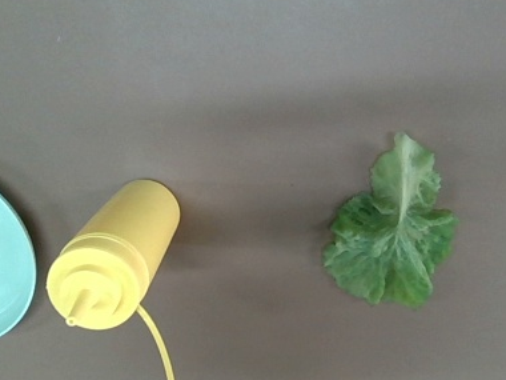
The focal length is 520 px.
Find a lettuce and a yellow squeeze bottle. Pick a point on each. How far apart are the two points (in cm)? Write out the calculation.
Lettuce: at (388, 247), depth ≈ 48.3 cm
Yellow squeeze bottle: at (103, 272), depth ≈ 33.2 cm
Offset across the image ≈ 21.8 cm
Depth offset = 48.3 - 33.2 = 15.1 cm
Distance = sqrt(offset across the image^2 + depth offset^2) = sqrt(21.8^2 + 15.1^2) = 26.5 cm
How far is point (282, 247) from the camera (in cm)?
50.5
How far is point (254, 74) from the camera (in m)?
0.448
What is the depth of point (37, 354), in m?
0.557
